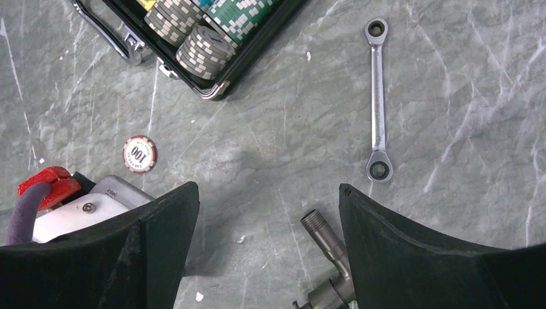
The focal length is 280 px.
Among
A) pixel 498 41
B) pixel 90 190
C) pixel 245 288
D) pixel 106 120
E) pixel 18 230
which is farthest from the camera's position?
pixel 106 120

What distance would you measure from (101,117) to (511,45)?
39.3 cm

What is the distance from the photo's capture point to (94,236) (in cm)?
7.4

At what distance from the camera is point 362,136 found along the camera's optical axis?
247mm

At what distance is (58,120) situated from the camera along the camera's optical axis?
319mm

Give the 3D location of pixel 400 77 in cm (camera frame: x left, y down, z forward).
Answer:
(-10.5, -6.5, 23.8)

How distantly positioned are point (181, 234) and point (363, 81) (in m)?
0.196

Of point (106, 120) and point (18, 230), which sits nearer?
point (18, 230)

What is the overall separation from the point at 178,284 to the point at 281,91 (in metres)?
0.188

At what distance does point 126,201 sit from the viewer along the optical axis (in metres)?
0.151

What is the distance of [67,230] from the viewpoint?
141 mm

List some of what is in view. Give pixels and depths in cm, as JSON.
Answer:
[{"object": "metal pipe fitting", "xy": [328, 254], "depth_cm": 24.2}, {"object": "silver wrench", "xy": [377, 103], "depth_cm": 24.0}]

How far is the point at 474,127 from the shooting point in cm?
22.8

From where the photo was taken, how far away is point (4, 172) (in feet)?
1.115

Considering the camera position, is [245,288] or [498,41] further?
[245,288]

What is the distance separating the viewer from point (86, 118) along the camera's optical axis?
0.310m

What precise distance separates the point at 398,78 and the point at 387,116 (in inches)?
1.32

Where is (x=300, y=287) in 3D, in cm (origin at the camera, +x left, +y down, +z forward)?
(-2.1, 12.8, 26.5)
